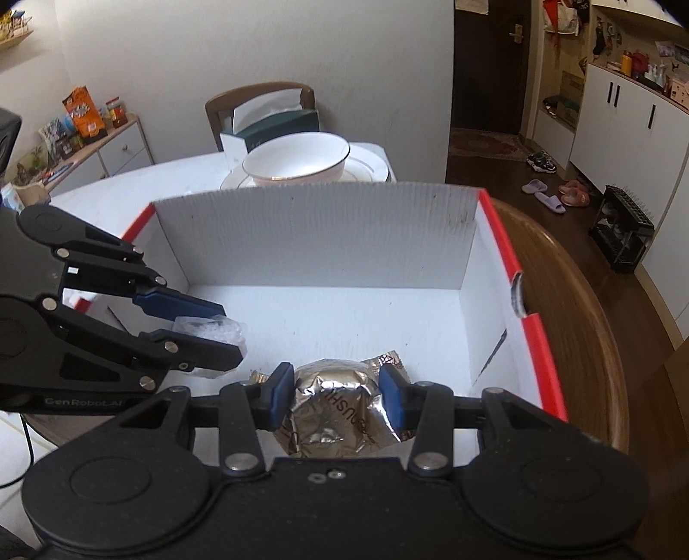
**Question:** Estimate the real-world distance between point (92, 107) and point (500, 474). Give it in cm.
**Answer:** 147.4 cm

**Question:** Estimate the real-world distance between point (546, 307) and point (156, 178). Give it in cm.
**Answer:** 69.2 cm

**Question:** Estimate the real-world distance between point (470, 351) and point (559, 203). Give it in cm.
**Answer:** 201.1 cm

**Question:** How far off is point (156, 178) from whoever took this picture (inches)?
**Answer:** 21.7 in

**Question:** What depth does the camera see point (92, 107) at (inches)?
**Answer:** 32.0 in

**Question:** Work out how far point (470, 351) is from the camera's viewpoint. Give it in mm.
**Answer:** 238 mm

